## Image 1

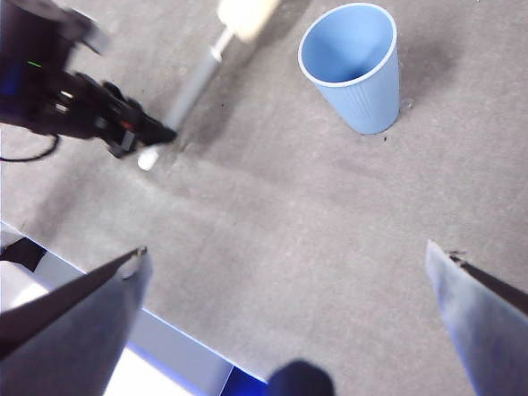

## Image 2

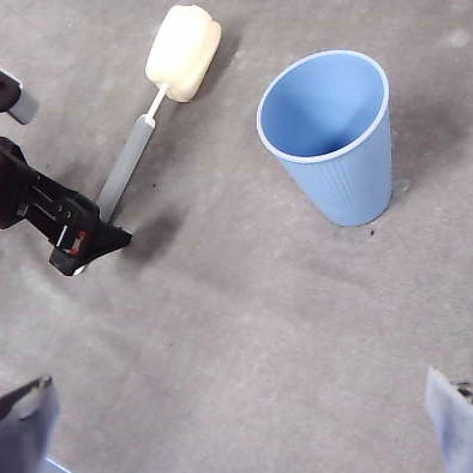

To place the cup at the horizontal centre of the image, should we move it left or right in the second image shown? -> left
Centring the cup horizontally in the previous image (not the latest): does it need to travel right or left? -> left
